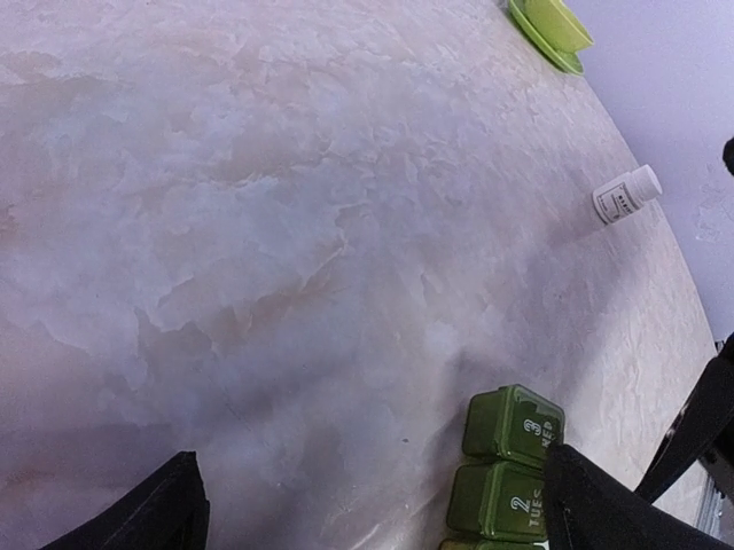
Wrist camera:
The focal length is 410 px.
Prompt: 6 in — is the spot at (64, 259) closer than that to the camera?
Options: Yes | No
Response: Yes

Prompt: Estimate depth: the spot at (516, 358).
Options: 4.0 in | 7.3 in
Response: 7.3 in

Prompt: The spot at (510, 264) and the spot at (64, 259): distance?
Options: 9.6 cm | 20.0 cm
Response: 20.0 cm

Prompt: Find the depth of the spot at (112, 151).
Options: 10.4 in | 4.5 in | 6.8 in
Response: 4.5 in

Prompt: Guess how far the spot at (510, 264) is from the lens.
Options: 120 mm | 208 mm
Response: 208 mm

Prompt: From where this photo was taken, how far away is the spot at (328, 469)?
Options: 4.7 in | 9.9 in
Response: 4.7 in

